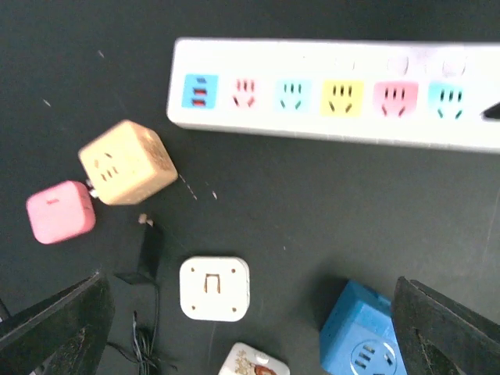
**Question:** pointing at the blue cube at pixel (x=358, y=345): required horizontal and vertical move
(Unit: centimetres) Answer in a sentence.
**Answer:** The end effector points straight at the blue cube at pixel (x=358, y=345) after shifting 7.5cm right and 12.3cm down.

**Question:** Is the tan cube adapter at pixel (x=127, y=163) positioned less than 37cm from the arm's fingertips?
**Answer:** yes

**Question:** Please report the distance between the fingertips and the white adapter at pixel (x=214, y=283). (Unit: centimetres) Answer in a sentence.
**Answer:** The separation between the fingertips and the white adapter at pixel (x=214, y=283) measures 19.8cm.

**Question:** Does the plug at pixel (x=61, y=215) sit on the left-hand side of the gripper in this picture?
**Answer:** yes

